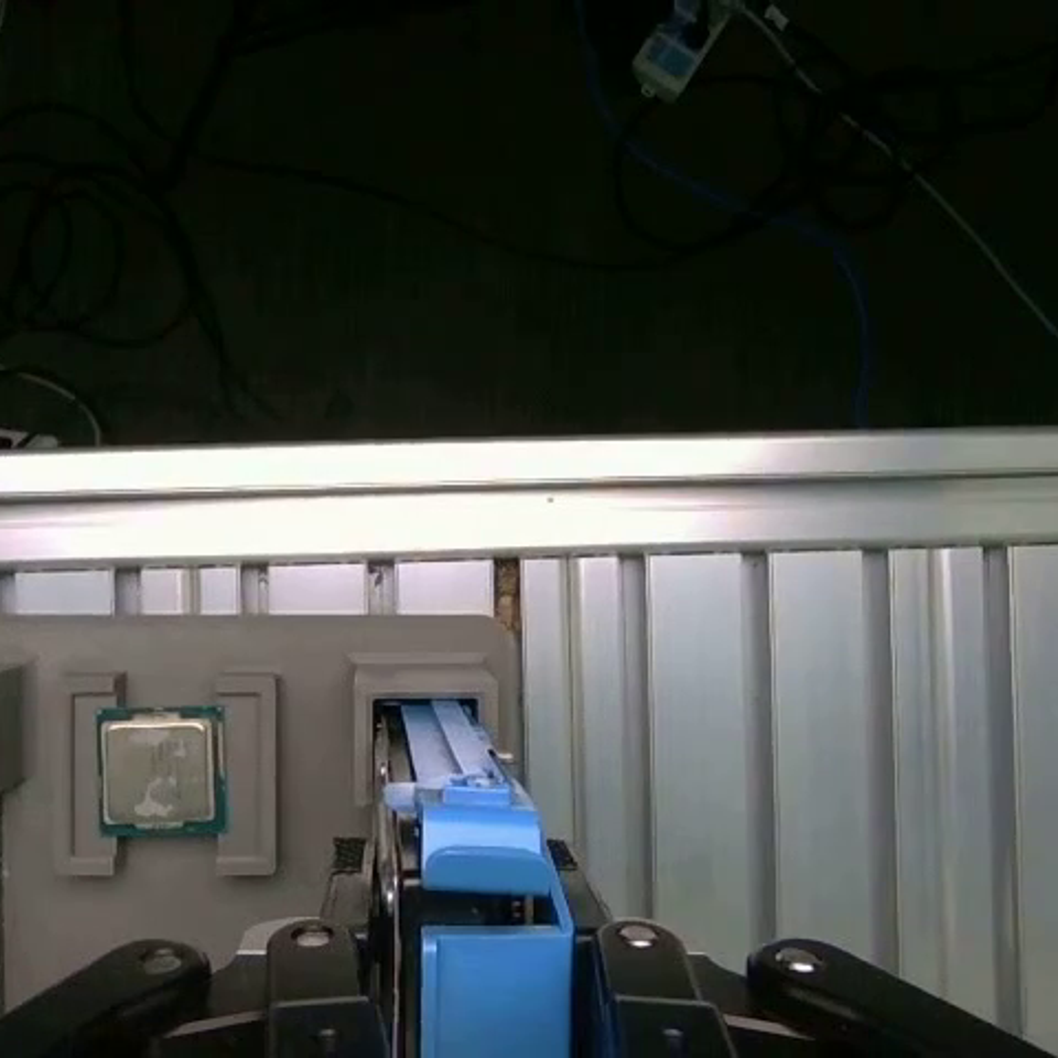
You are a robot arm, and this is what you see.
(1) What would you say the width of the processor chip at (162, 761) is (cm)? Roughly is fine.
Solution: 3 centimetres.
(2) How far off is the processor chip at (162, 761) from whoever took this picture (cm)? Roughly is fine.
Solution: 25 centimetres.
